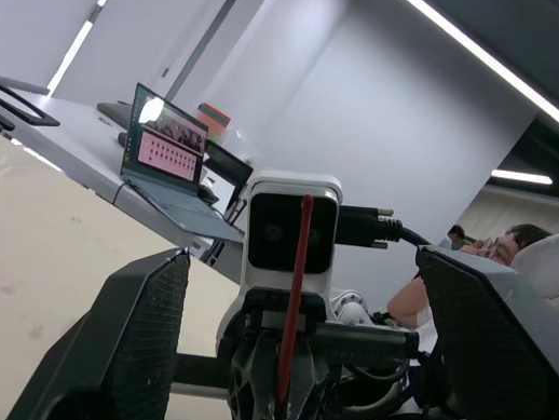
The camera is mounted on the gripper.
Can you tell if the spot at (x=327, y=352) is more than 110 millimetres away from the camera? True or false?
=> True.
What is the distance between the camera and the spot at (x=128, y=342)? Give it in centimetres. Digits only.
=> 6.4
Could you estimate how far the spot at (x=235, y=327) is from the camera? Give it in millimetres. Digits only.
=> 190
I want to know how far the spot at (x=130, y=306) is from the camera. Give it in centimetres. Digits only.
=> 6.7
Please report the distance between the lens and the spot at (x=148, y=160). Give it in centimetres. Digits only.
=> 118.3
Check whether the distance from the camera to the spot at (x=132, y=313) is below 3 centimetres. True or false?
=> False.
